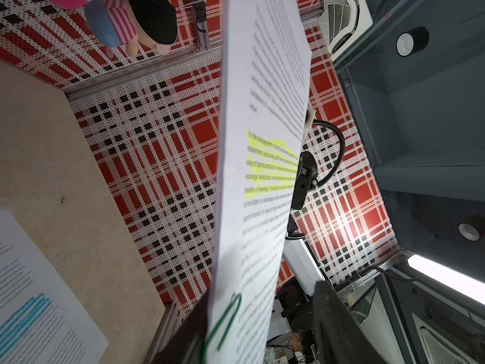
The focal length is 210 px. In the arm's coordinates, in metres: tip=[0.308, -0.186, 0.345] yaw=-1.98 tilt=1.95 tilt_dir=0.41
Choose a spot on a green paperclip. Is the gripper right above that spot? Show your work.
Green paperclip: at (223, 323)
Going straight down, the gripper lands at: (247, 306)
Offset right in the image ≈ -0.001 m
Offset up in the image ≈ -0.019 m
Image right, in the arm's axes = (cos(yaw), sin(yaw)) = (cos(-1.98), sin(-1.98)) = (-0.398, -0.917)
Image up, in the arm's axes = (-sin(yaw), cos(yaw)) = (0.917, -0.398)
Move = offset right × image right + offset up × image up = -0.001 × (-0.398, -0.917) + (-0.019) × (0.917, -0.398) = (-0.017, 0.008) m
Goal = tip + move = (0.308, -0.186) + (-0.017, 0.008) = (0.291, -0.178) m
Length of the move = √((-0.017)² + 0.008²) = 0.019 m
Lined up (within 0.02 m)? 0.019 < 0.02, so yes
